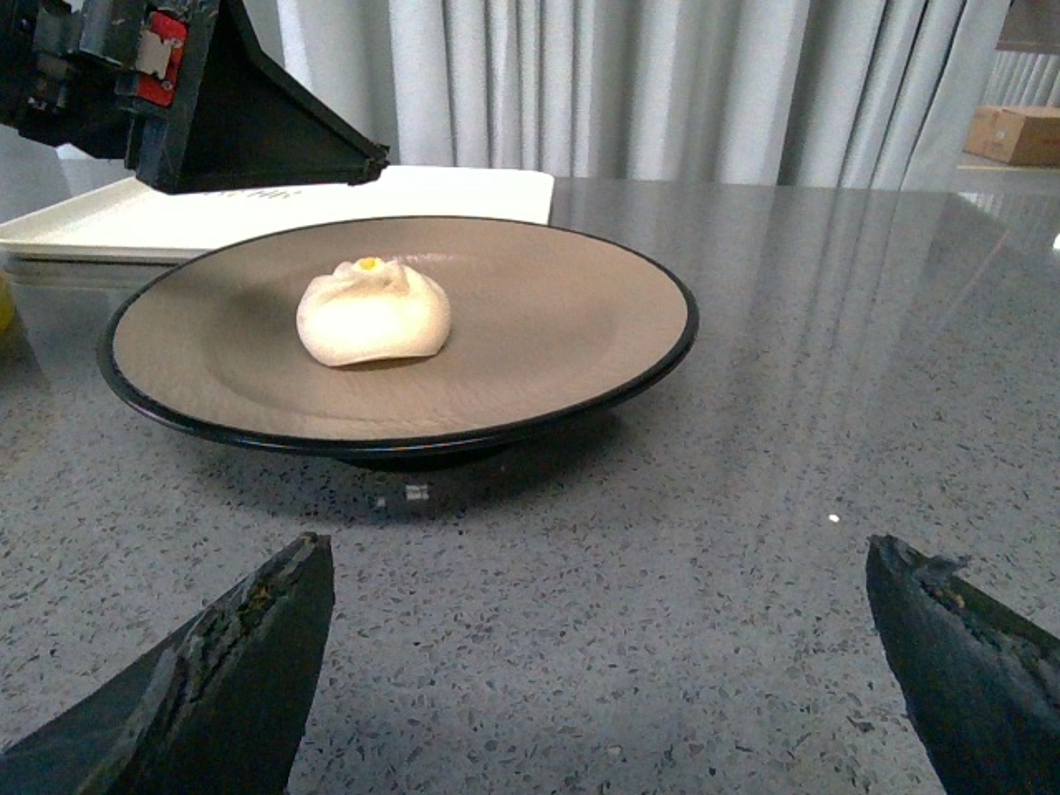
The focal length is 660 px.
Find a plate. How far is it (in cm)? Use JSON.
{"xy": [568, 322], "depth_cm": 29.3}
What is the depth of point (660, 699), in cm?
16.3
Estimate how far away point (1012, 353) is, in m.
0.341
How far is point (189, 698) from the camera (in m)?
0.066
